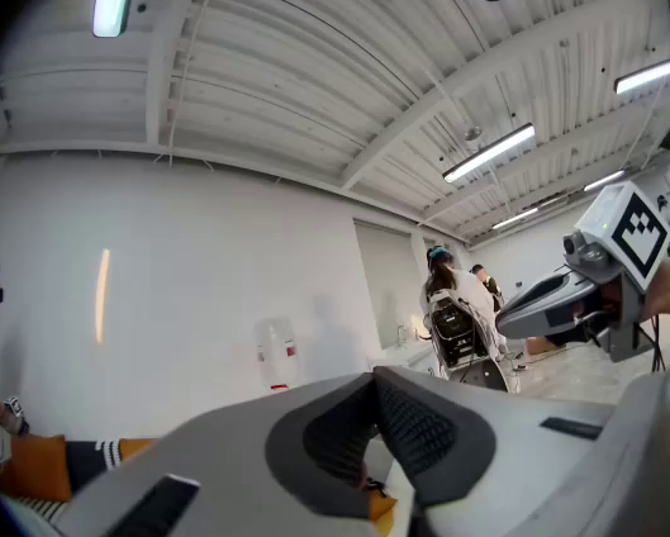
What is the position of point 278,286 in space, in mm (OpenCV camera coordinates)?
(-480, 151, 1595)

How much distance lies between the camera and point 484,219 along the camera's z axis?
3.58 metres

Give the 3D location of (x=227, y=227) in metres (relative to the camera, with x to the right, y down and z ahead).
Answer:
(-0.904, -0.344, 1.519)

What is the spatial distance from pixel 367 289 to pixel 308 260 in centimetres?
78.5

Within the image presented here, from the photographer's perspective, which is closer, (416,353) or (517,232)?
(416,353)

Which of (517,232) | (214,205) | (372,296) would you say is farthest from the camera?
(517,232)

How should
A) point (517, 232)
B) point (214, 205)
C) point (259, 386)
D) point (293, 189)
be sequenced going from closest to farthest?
point (259, 386)
point (214, 205)
point (293, 189)
point (517, 232)

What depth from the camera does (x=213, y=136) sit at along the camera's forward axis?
1408mm

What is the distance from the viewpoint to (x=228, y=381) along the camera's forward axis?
1132 millimetres

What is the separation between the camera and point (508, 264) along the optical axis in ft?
12.13

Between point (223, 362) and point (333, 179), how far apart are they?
2104mm

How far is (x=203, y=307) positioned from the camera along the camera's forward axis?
1229 millimetres

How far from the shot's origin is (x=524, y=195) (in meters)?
2.74

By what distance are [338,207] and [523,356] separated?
3.47m

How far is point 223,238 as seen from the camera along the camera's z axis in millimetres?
1475

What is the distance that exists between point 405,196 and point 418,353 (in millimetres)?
2403

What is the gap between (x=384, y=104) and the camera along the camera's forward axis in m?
1.36

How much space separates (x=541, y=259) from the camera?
3024 mm

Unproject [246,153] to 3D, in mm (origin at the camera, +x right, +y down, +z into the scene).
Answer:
(-850, -1063, 1603)

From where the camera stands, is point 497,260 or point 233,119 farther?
point 497,260

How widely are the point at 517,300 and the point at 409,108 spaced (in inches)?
78.94

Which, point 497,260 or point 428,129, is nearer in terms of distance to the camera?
point 428,129

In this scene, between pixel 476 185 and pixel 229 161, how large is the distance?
3.37 meters
